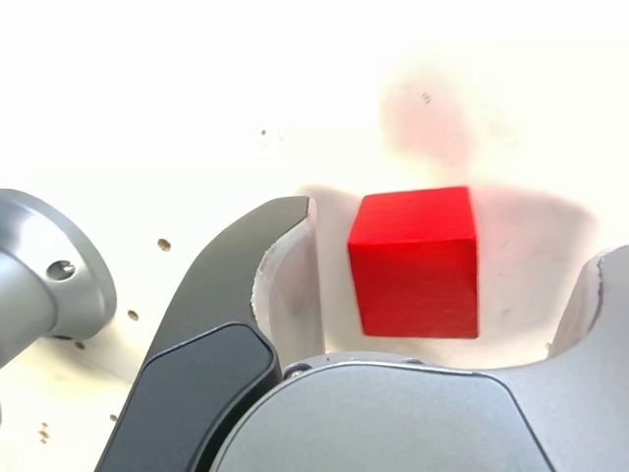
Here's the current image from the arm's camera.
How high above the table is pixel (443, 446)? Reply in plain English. It's 115 mm up.
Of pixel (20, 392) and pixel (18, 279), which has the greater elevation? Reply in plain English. It's pixel (18, 279).
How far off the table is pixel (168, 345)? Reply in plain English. Its height is 104 mm.
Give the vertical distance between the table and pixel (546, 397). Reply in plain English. It's 104 mm up.
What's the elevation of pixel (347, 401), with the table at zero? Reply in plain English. It's 111 mm up.
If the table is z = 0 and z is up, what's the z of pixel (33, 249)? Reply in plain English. It's 19 mm up.
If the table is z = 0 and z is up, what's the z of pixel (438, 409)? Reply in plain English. It's 110 mm up.
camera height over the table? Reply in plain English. The camera is at 148 mm.
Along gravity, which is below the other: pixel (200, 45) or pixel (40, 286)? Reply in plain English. It's pixel (200, 45).
